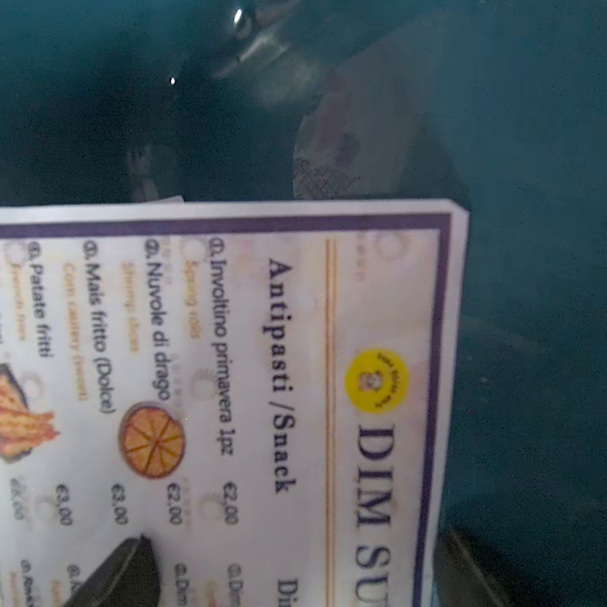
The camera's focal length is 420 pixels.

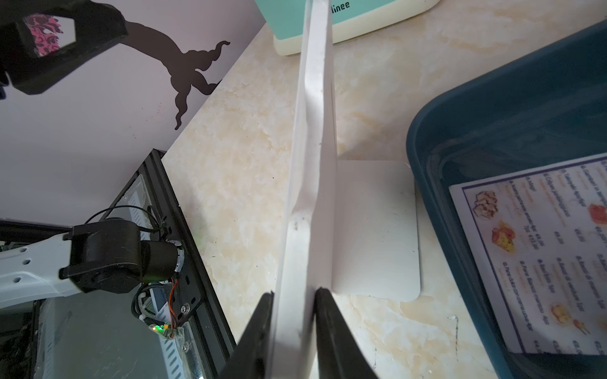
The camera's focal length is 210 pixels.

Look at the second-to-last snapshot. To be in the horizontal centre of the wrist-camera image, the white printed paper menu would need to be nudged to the right.
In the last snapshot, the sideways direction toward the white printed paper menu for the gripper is right.
